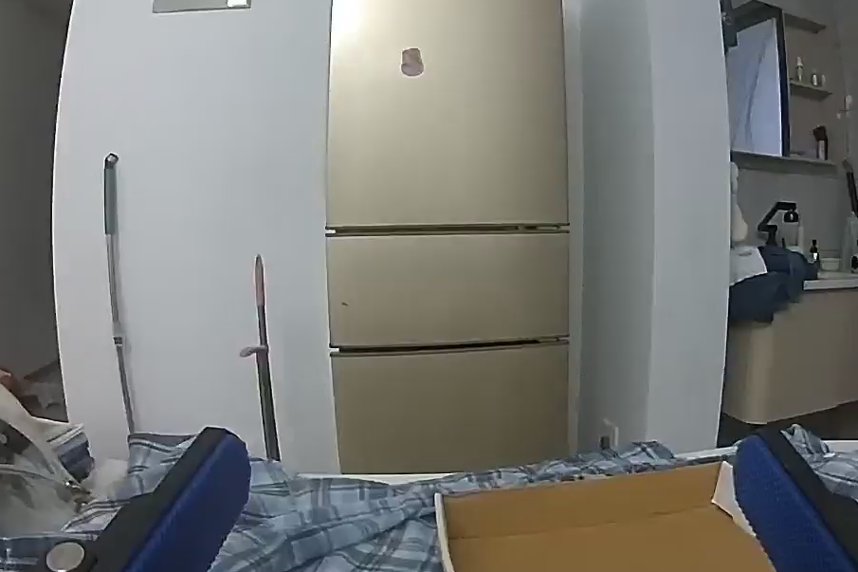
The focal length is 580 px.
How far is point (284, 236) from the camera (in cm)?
160.3
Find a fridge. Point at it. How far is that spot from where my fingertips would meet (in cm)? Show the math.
Where the fingertips would meet: at (493, 414), depth ≈ 13.1 cm
Fridge: at (448, 95), depth ≈ 119.8 cm
Ahead = object depth − fingertip depth = 119.8 − 13.1 = 106.7 cm
Right of the fingertips ≈ -9.6 cm
Down from the fingertips ≈ -38.8 cm
Total distance = √(ahead² + right² + down²) = √(106.7² + (-9.6)² + (-38.8)²) = 113.9 cm
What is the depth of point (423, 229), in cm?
120.3
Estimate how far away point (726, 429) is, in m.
1.785
